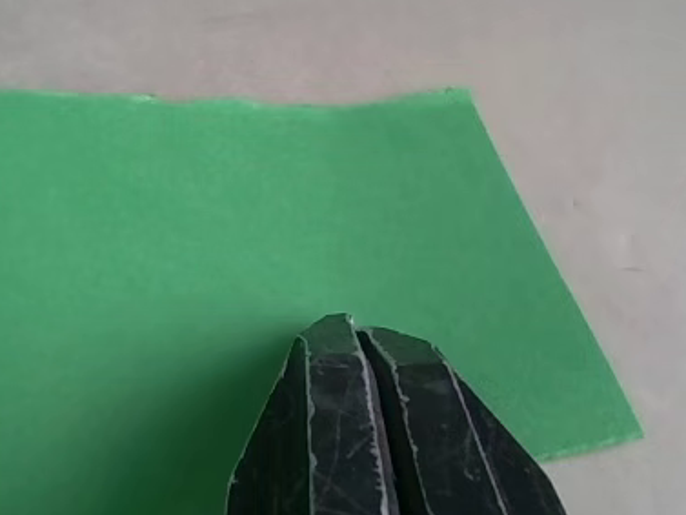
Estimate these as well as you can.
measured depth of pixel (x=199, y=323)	10 cm.
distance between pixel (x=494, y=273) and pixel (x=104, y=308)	6 cm.
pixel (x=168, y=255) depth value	11 cm.
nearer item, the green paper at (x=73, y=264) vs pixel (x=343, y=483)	Pixel (x=343, y=483).
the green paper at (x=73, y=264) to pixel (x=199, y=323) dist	2 cm.
